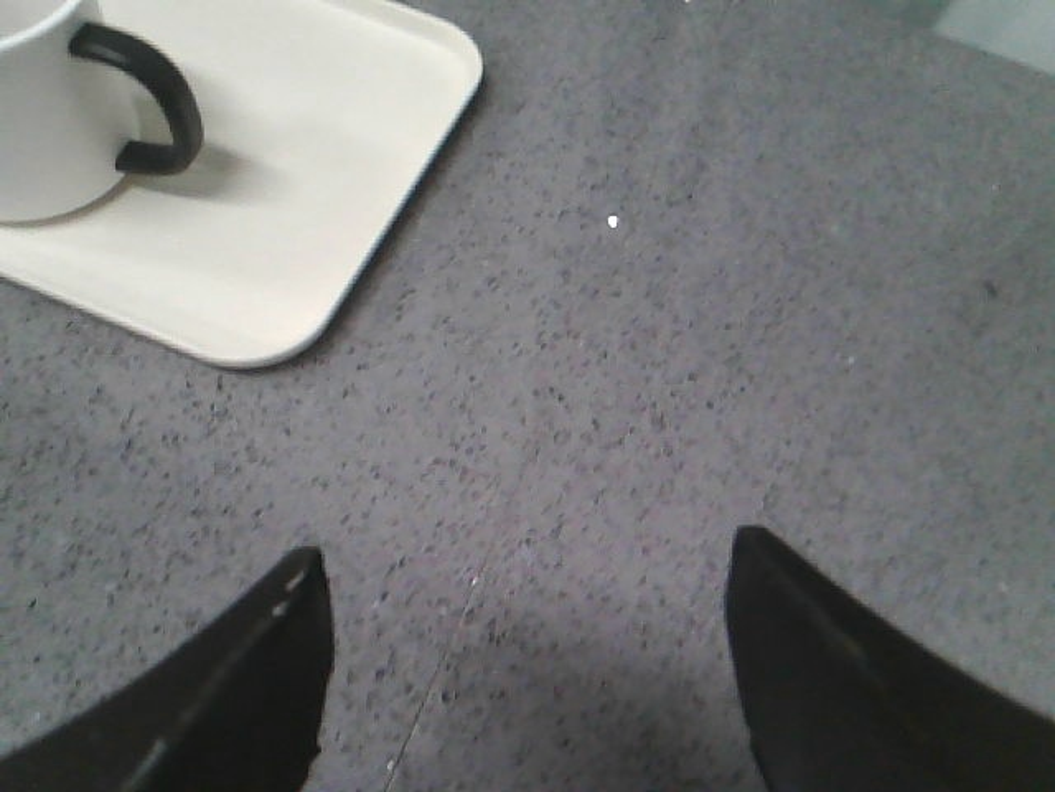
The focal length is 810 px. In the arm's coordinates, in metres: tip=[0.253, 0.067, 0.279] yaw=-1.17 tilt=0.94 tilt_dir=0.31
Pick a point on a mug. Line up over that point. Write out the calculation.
Mug: at (68, 114)
Where the gripper would land: (485, 765)
Gap right in the picture ≈ -0.157 m
Gap up in the picture ≈ 0.208 m
Picture right, in the arm's axes = (cos(yaw), sin(yaw)) = (cos(-1.17), sin(-1.17)) = (0.390, -0.921)
Picture up, in the arm's axes = (-sin(yaw), cos(yaw)) = (0.921, 0.390)
Move = gap right × picture right + gap up × picture up = -0.157 × (0.390, -0.921) + 0.208 × (0.921, 0.390) = (0.130, 0.226) m
New position = tip + move = (0.253, 0.067) + (0.130, 0.226) = (0.383, 0.293) m
Distance to move = √(0.130² + 0.226²) = 0.261 m
Lined up to begin with (within 0.02 m)? 0.261 ≥ 0.02, so no
